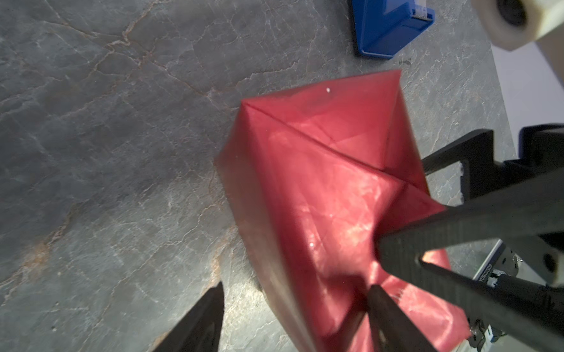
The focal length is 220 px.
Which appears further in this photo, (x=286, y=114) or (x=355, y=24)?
(x=355, y=24)

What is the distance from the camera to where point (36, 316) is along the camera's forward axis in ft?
0.479

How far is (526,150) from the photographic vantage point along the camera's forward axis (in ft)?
0.391

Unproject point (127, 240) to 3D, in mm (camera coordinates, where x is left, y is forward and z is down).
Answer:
(115, 166, 46)

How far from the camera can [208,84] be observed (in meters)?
0.193

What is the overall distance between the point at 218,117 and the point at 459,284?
191 millimetres

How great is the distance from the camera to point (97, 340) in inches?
6.21

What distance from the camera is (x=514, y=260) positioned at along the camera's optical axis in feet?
1.310

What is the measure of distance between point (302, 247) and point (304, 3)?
0.827 feet

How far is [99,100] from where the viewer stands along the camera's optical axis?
0.533 ft

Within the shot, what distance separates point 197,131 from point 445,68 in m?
0.391

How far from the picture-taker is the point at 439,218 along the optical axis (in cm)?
7.9

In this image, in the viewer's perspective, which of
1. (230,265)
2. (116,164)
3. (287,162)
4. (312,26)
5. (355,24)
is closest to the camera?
(287,162)

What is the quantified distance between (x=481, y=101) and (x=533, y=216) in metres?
0.458

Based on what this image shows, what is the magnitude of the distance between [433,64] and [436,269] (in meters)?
0.356

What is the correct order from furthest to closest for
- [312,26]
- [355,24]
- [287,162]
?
[355,24] > [312,26] > [287,162]

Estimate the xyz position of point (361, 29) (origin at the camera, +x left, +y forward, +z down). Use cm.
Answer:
(-9.1, 24.5, -15.6)

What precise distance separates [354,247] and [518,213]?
2.04 inches

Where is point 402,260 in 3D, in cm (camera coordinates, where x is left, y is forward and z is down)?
(-5.0, 8.7, 3.2)

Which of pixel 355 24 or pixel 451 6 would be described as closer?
pixel 355 24

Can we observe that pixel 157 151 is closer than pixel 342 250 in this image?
No

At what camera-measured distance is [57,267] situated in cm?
15.1

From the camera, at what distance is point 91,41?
0.530 feet
